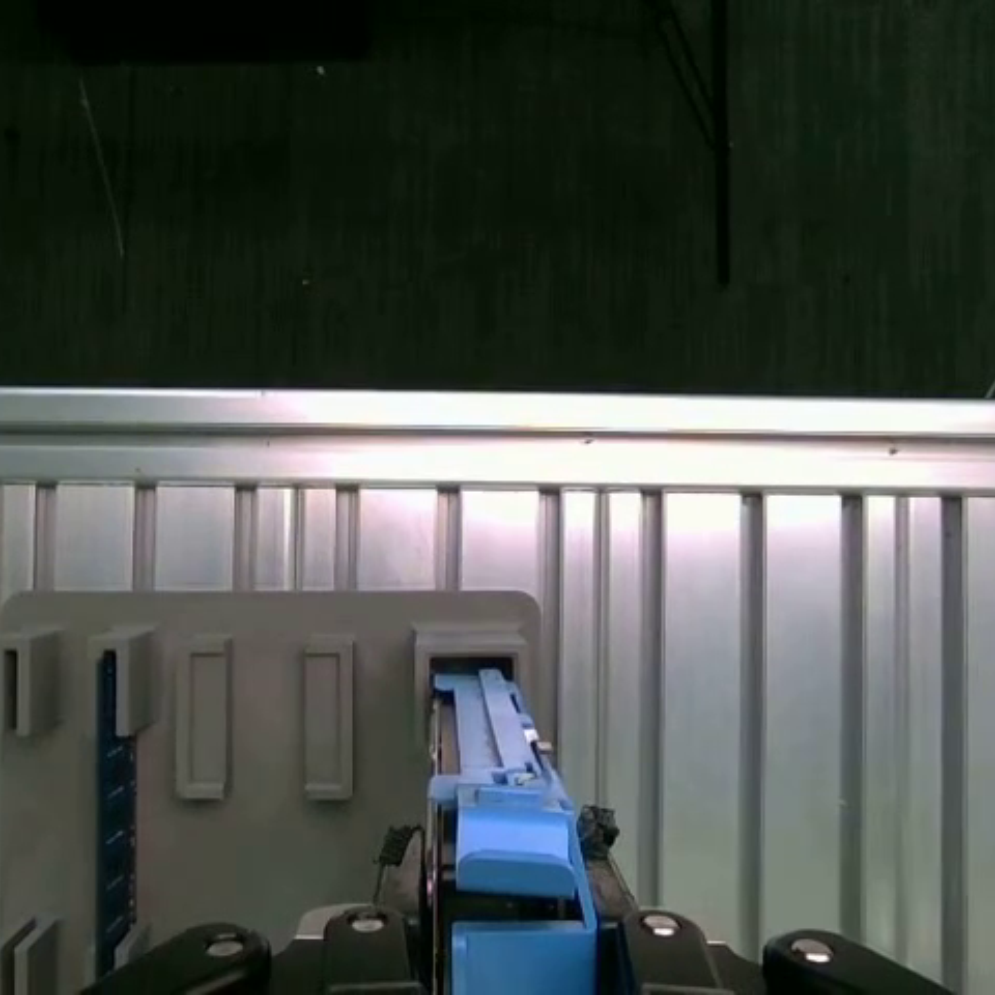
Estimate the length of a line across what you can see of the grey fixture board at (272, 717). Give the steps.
True span ≈ 13.1 cm
Opposite edges: (272, 593), (272, 942)
Span in pixels = 942 - 593 = 349 px
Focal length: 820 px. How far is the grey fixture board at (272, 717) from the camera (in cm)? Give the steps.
Distance from the camera = focal length · true span / span in pixels = 820 · 13.1 / 349 = 30.8 cm
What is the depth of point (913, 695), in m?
0.319
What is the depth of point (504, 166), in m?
1.108
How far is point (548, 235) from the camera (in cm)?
110.5
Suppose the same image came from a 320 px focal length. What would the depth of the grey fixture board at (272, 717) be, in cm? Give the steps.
Distance from the camera = focal length · true span / span in pixels = 320 · 13.1 / 349 = 12.0 cm
